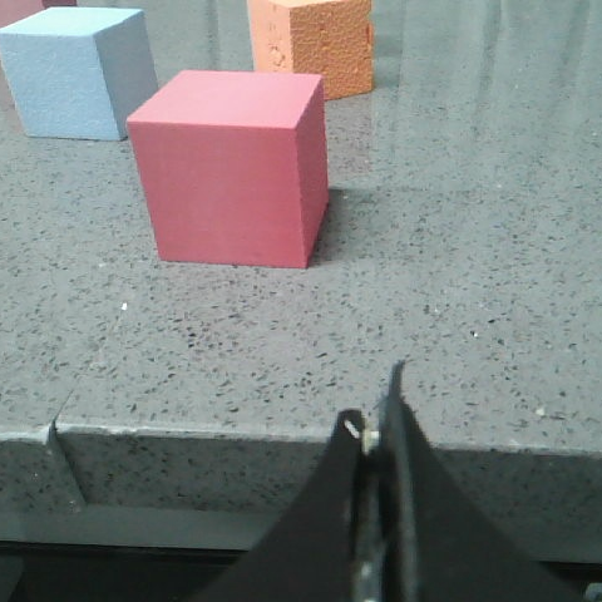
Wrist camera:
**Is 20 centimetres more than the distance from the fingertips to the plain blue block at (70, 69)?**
no

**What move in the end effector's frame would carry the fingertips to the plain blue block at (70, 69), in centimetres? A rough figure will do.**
It's 17 centimetres to the left, 6 centimetres up and 26 centimetres forward.

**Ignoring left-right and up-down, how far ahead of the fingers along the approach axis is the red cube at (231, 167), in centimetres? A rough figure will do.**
13 centimetres from the fingertips.

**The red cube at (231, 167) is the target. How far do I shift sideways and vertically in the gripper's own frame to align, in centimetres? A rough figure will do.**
In the gripper's frame, pointing the fingers straight at the red cube at (231, 167) calls for a shift of 5 centimetres to the left and 3 centimetres up.

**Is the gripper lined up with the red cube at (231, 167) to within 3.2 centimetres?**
no

